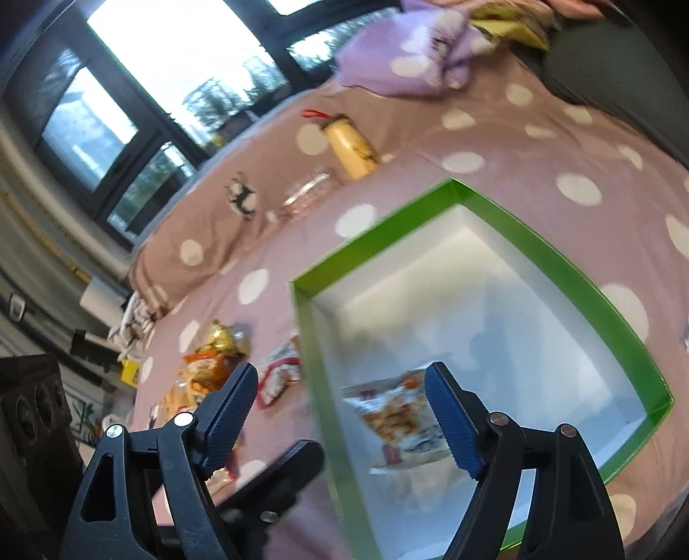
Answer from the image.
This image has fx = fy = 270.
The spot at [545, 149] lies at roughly 28.4cm from the camera.
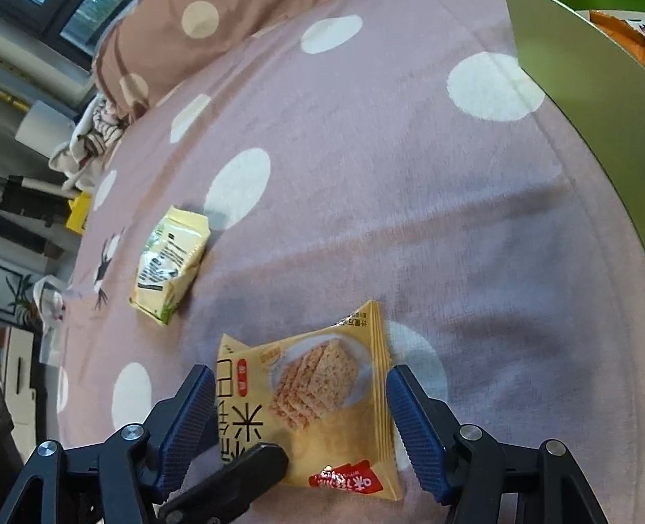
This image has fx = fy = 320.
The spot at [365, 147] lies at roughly 18.4cm from the camera.
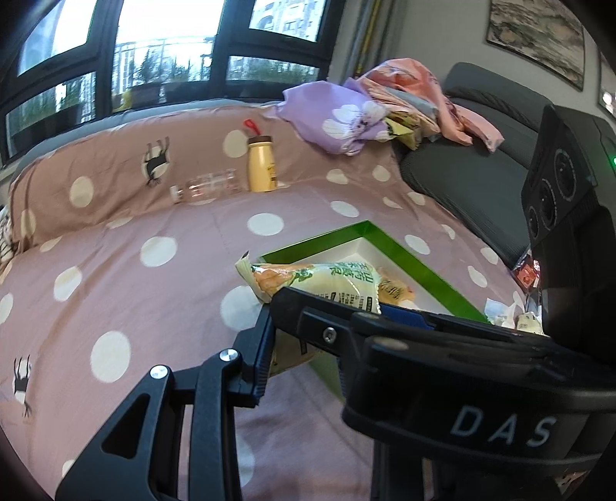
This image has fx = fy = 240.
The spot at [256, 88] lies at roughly 106.0cm from the camera.
